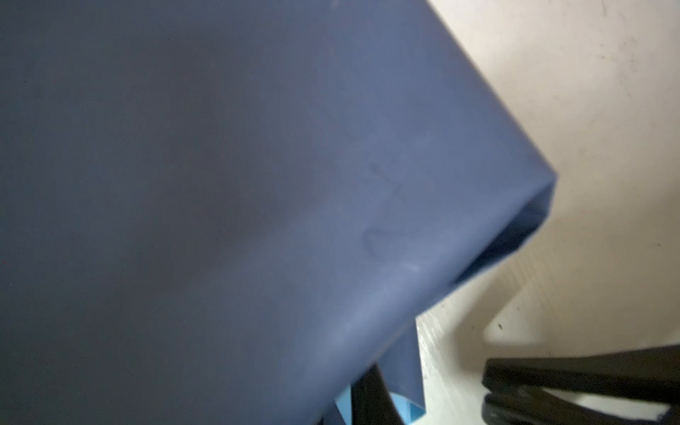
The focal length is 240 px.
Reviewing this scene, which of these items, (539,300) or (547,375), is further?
(539,300)

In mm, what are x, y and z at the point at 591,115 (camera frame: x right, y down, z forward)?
(175, -62, 165)

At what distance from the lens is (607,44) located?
0.594ft

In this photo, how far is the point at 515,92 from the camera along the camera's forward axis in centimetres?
15.4

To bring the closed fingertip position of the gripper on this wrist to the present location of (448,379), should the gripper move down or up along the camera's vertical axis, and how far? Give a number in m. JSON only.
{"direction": "down", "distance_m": 0.027}

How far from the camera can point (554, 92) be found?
0.529 feet

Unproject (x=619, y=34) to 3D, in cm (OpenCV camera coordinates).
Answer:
(22.1, -13.0, 18.7)

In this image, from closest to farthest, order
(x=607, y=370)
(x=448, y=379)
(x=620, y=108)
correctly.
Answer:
(x=607, y=370) → (x=448, y=379) → (x=620, y=108)

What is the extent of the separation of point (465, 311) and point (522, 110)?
12.5 cm

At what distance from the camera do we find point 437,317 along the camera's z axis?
0.121m

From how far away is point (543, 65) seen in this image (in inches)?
6.44

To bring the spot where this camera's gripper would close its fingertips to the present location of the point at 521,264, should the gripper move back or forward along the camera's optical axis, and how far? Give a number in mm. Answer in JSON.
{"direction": "forward", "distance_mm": 41}

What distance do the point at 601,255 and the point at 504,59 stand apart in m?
0.131

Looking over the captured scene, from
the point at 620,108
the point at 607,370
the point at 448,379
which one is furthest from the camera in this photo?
the point at 620,108

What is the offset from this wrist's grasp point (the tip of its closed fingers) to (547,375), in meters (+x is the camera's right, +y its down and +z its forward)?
(0.084, 0.010, 0.001)

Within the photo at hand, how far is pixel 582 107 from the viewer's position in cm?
16.4

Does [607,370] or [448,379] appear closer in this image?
[607,370]

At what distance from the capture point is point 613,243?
0.149 meters

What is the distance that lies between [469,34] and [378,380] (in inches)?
7.56

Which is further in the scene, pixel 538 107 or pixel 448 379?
pixel 538 107

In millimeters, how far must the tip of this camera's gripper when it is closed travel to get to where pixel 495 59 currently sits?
188

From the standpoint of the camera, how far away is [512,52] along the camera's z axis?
0.160 m

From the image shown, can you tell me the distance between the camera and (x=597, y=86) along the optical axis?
17.1 cm

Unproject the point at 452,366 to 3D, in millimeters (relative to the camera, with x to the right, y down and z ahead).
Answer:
(57, 73, 119)

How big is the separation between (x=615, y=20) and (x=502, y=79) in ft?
0.438

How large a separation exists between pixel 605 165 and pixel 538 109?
2.31 inches

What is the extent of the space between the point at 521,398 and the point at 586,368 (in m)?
0.026
